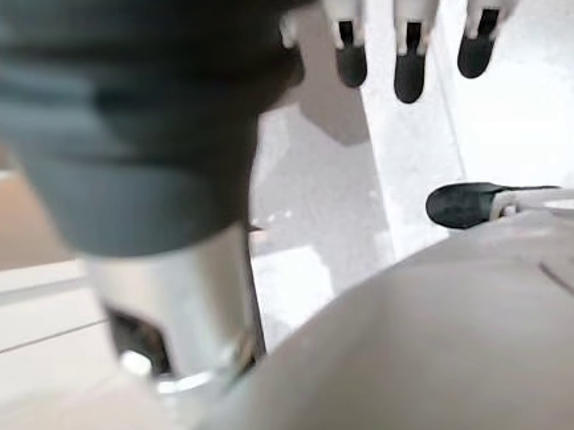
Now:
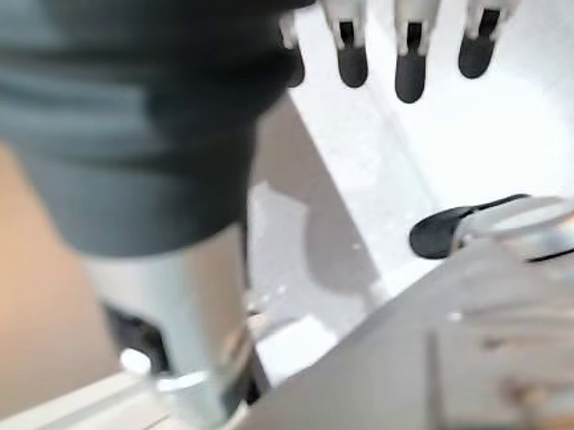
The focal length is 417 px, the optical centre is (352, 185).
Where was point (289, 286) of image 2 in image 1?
[296, 213]
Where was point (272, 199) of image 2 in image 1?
[296, 124]
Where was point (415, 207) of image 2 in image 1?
[443, 171]
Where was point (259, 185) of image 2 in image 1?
[289, 106]
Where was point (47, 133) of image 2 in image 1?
on the gripper
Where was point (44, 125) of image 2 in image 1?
on the gripper
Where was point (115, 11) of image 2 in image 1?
on the gripper
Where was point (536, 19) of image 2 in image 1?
out of view
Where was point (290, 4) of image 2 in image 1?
on the gripper
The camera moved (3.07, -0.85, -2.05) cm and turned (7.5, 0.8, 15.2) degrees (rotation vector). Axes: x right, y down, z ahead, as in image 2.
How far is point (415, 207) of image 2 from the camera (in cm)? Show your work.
Same point in image 1: (443, 171)
Lens distortion: small
With the camera's turn undone = (443, 171) rotated by (-7.5, -0.8, -15.2) degrees = (437, 202)
Shift in x = 437 − 415 = 22 px
Pixels from centre = 437 − 352 = 85 px
Depth = (focal length × move right − pixels from centre × move ahead) / shift = (417 × 3.07 − 85 × (-2.05)) / 22 = (1280.19 − (-174.25)) / 22 = 1454.44 / 22 = 66.1 cm
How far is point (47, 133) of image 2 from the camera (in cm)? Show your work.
Same point in image 1: it moves with the camera, so can't triangulate
Depth ≈ 5.2 cm
